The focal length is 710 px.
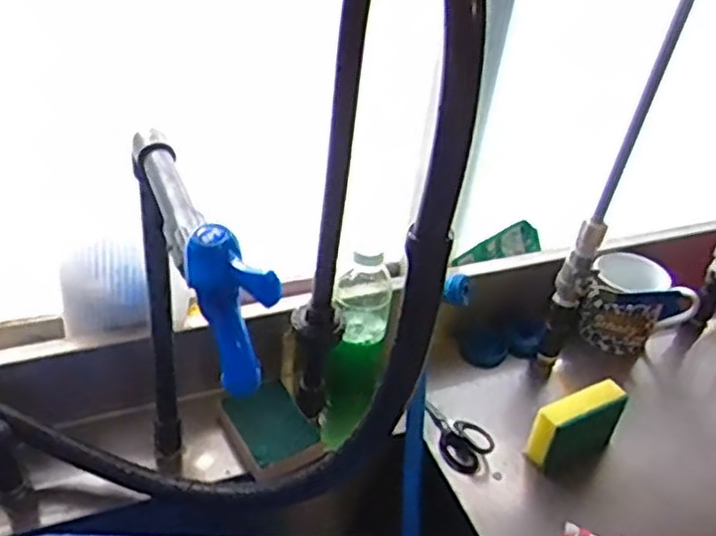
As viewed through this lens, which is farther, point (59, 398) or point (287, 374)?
point (287, 374)

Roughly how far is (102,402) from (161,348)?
0.13 m

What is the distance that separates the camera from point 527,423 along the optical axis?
0.82 metres

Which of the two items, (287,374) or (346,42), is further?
(287,374)

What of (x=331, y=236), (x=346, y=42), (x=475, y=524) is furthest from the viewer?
(x=475, y=524)

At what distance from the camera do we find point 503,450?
0.77m

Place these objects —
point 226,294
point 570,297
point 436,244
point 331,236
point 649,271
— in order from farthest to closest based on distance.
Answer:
point 649,271
point 570,297
point 331,236
point 436,244
point 226,294

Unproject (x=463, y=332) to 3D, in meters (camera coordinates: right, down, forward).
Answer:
(0.132, 0.081, 0.896)

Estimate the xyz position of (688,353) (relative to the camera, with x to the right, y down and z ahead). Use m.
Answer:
(0.438, 0.113, 0.958)

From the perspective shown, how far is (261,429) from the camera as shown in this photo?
726 millimetres

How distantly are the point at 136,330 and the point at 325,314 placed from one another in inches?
7.62

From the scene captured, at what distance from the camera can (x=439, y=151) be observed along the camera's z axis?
0.37m

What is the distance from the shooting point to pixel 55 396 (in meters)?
0.69

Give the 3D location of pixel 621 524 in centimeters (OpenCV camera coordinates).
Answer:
(25.6, 24.9, 70.0)

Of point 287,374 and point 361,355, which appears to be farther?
point 287,374

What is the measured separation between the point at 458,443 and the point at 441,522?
0.08 metres

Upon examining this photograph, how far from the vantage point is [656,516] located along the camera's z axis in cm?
71.9

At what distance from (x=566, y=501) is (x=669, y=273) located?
0.33 m

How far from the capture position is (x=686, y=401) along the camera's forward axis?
0.95 metres

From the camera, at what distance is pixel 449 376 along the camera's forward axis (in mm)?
859

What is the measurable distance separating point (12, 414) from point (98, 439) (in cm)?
10.6

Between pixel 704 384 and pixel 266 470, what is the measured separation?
2.020ft

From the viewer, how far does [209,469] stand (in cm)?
72.4
